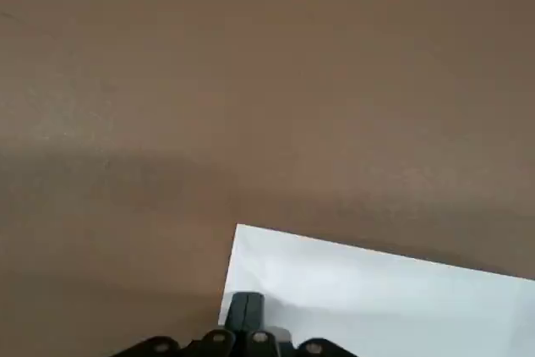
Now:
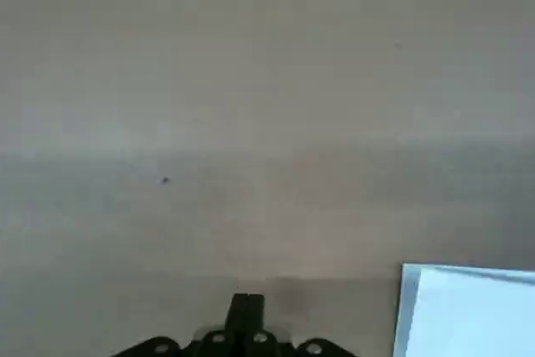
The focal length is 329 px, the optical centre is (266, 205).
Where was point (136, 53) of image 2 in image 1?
out of view
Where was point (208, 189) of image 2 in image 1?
[10, 102]
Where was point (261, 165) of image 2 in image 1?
[83, 83]
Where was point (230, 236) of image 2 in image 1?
[32, 165]
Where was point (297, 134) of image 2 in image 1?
[132, 53]
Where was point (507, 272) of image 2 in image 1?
[349, 250]
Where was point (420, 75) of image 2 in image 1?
[278, 14]
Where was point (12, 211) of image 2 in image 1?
out of view
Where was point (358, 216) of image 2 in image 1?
[192, 163]
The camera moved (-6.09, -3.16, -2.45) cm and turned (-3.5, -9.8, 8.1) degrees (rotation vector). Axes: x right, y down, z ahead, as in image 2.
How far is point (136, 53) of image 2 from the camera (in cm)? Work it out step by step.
Match in image 1: out of view, so can't triangulate
Depth ≈ 17.7 cm
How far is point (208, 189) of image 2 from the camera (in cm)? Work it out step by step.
Match in image 1: (10, 102)
Lens distortion: small
Corrected for the turn = (10, 102) rotated by (3.5, 9.8, -8.1) degrees = (75, 122)
Shift in x = 75 - 208 = -133 px
Pixels from centre = 75 - 266 = -191 px
Depth = (focal length * move right - pixels from centre * move ahead) / shift = (329 * (-6.09) - (-191) * (-2.45)) / (-133) = (-2003.61 - 467.95) / (-133) = -2471.56 / (-133) = 18.6 cm
